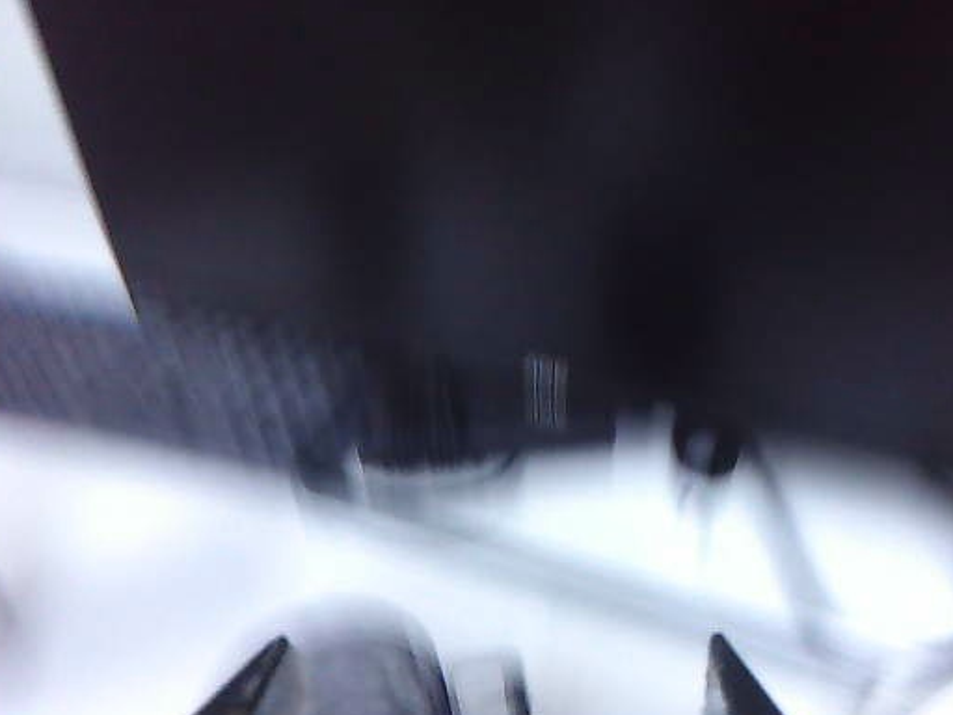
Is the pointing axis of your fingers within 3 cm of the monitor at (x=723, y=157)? no
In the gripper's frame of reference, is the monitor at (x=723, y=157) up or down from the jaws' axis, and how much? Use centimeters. down by 3.2 cm
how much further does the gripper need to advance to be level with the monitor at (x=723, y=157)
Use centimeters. 24.2 cm
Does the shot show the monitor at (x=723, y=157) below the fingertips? no
